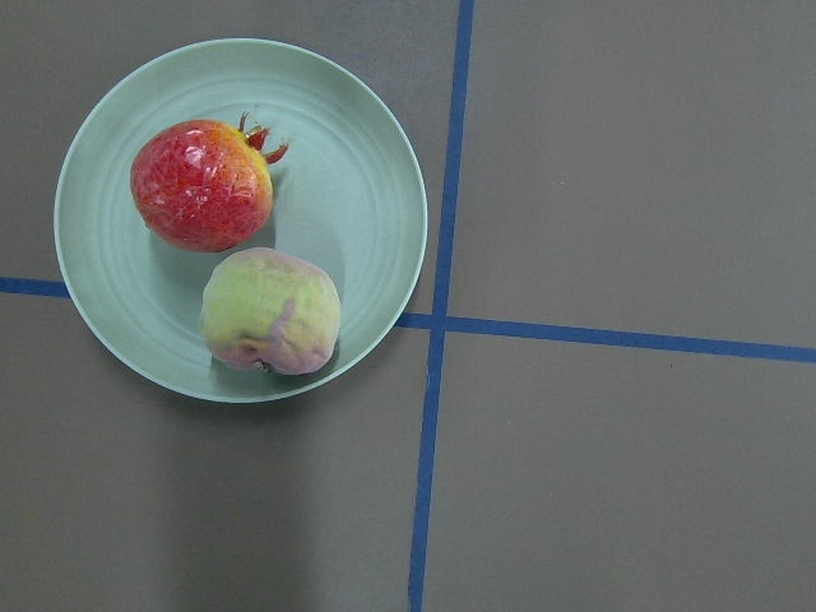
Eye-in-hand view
What's the mint green plate's width? -> 0.229 meters.
Of the mint green plate and the pomegranate, which lies nearer to the camera? -> The pomegranate.
